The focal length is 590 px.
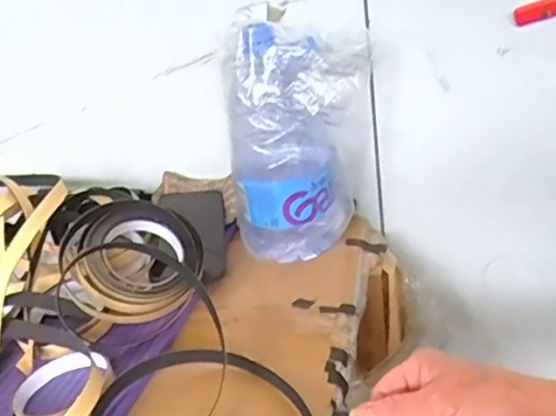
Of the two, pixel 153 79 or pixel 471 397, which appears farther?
pixel 153 79

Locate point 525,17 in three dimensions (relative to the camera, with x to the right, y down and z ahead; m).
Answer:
(0.243, -0.187, 0.583)

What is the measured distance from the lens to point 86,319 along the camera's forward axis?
1.849 feet

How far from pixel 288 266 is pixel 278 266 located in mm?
12

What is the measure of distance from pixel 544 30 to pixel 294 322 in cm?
38.6

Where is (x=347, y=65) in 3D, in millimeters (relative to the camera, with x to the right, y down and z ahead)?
(73, -148, 621)

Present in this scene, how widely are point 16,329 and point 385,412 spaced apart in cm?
37.1

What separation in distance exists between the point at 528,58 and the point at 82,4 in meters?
0.511

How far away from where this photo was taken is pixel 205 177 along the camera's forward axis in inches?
30.55

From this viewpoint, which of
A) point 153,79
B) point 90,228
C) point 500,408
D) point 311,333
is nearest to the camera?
point 500,408

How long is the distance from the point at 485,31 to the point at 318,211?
26.0 centimetres

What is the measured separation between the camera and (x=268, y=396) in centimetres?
47.2

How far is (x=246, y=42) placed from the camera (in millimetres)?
574

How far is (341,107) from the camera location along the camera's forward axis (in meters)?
0.648

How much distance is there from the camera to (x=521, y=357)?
0.796 m

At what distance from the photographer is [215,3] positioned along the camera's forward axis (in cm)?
67.6

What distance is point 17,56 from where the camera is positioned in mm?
772

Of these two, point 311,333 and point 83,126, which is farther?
point 83,126

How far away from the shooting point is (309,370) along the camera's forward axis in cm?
50.1

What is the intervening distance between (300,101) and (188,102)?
8.41 inches

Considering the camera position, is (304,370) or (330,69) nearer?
(304,370)

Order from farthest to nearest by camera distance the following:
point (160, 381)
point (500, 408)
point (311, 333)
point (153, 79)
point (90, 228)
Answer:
point (153, 79) > point (90, 228) > point (311, 333) > point (160, 381) > point (500, 408)

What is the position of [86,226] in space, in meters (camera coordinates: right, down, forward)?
(-0.198, 0.019, 0.615)
